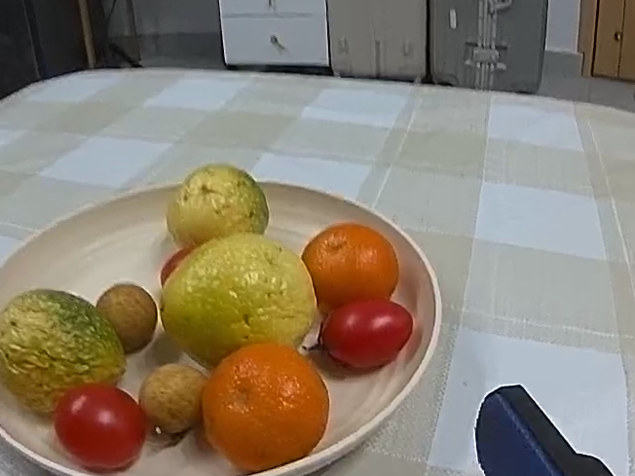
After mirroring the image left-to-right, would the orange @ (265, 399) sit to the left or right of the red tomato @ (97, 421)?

left

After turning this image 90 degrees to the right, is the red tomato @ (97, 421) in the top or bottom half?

top

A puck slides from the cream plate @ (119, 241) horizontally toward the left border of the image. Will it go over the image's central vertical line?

no

